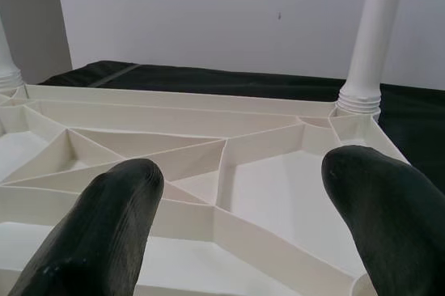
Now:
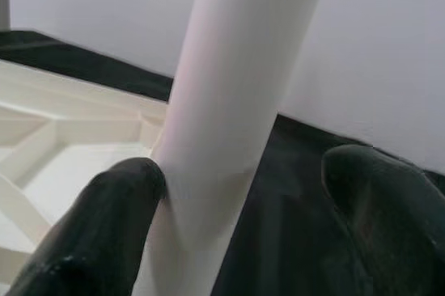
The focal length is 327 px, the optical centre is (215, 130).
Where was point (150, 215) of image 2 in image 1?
on the gripper
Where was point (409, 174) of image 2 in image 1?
on the gripper
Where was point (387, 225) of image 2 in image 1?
on the gripper
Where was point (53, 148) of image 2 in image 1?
[225, 171]
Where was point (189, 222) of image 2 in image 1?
out of view
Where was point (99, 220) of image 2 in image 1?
on the gripper
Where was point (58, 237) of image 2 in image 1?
on the gripper
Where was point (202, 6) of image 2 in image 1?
moved
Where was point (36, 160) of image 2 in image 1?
[220, 188]
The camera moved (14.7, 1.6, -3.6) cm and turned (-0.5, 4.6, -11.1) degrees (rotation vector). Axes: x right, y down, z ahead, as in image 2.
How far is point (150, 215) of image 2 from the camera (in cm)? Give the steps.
Match in image 1: it moves with the camera, so can't triangulate
Estimated depth ≈ 8.5 cm
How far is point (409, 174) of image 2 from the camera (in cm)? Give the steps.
Match in image 1: it moves with the camera, so can't triangulate
Estimated depth ≈ 7.2 cm
